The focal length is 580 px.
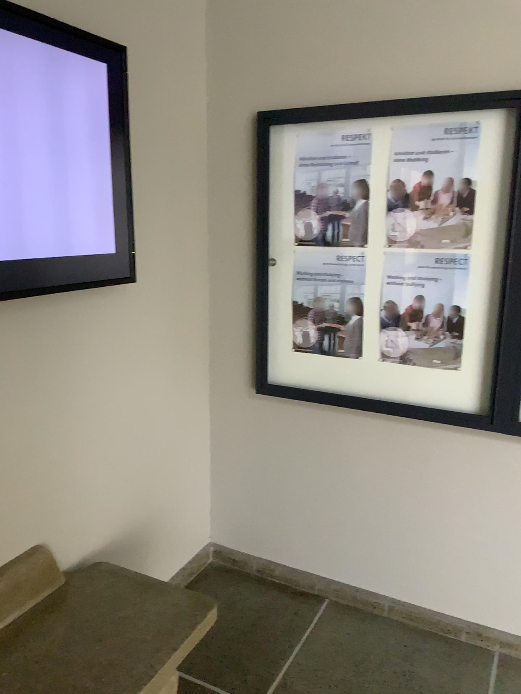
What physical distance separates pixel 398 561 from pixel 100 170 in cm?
186

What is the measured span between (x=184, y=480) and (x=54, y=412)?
0.88m

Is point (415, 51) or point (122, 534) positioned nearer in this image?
point (415, 51)

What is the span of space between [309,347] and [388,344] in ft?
1.07

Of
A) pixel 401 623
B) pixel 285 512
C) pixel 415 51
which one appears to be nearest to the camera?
pixel 415 51

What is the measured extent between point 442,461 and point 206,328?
1.10 metres

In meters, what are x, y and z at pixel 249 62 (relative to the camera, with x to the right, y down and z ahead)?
(-0.04, -1.08, 2.24)

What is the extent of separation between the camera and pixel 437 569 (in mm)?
2279

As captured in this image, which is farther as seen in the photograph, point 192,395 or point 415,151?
point 192,395

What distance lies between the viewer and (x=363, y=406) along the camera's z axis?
7.46 feet

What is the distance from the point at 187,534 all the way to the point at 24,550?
996mm

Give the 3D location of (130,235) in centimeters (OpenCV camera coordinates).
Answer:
(-45, -36, 202)

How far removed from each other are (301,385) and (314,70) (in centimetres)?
121

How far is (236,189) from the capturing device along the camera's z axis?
2.38 m

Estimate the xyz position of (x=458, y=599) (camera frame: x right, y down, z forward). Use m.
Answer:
(0.78, 1.02, 2.26)

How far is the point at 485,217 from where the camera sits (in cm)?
195

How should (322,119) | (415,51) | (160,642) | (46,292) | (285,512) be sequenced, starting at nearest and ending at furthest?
(160,642) → (46,292) → (415,51) → (322,119) → (285,512)

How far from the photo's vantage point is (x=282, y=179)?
2225 millimetres

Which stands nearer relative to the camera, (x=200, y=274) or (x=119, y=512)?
(x=119, y=512)

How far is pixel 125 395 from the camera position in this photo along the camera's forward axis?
212 centimetres

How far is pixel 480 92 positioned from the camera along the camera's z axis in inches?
74.2

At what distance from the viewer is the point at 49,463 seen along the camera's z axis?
181cm

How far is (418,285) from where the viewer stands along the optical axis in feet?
6.90
